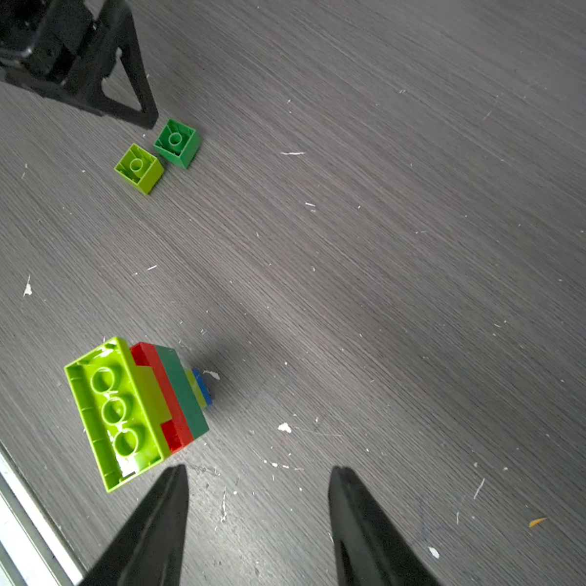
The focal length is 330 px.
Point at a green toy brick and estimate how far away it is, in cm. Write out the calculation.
Pixel: (178, 141)
Opposite edges: (161, 133), (196, 153)
Size in pixels = √((196 - 161)² + (153 - 133)²) = 40 px
Actual size ≈ 3.8 cm
Distance = focal length · actual size / size in pixels = 330 · 3.8 / 40 = 31.4 cm
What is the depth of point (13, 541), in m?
0.278
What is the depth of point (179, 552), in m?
0.068
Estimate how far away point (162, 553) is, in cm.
6.2
